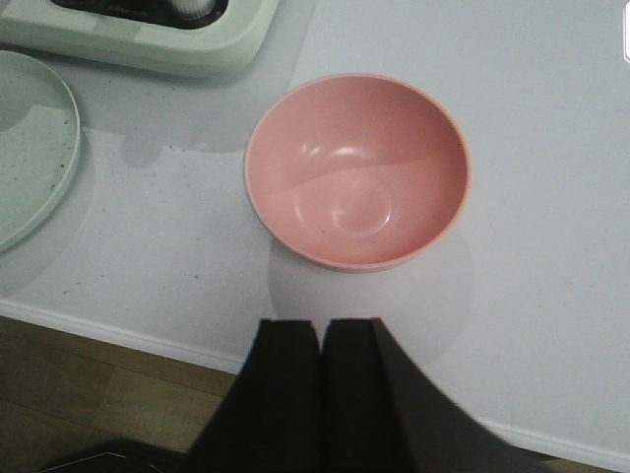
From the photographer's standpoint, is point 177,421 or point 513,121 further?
point 177,421

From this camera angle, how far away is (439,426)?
71 mm

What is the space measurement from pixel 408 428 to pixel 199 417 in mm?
1044

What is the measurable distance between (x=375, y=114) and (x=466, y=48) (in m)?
0.12

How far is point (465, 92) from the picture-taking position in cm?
38.0

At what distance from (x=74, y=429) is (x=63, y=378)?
109 millimetres

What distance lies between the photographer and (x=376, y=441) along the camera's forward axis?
0.07 metres

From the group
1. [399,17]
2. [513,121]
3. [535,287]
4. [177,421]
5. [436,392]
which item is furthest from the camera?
[177,421]

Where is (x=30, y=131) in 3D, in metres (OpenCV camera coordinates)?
(-0.210, -0.070, 0.365)

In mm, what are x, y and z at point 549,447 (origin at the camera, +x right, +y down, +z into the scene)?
(134, 125, 275)

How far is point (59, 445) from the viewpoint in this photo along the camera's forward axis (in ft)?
3.29

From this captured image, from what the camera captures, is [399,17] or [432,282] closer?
[432,282]

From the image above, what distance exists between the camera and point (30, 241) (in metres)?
0.33

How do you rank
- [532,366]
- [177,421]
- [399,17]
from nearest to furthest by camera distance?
1. [532,366]
2. [399,17]
3. [177,421]

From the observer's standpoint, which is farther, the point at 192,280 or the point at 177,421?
the point at 177,421

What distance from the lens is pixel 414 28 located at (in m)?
0.41

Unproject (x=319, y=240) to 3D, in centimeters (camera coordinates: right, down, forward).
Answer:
(0.5, 1.0, 31.9)

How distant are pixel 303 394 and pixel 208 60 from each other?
0.30 m

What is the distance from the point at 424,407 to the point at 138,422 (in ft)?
3.54

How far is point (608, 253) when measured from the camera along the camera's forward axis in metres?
0.32

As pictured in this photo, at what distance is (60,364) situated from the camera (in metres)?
1.07

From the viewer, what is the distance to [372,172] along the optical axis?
1.115 feet

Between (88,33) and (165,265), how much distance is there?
0.17 metres
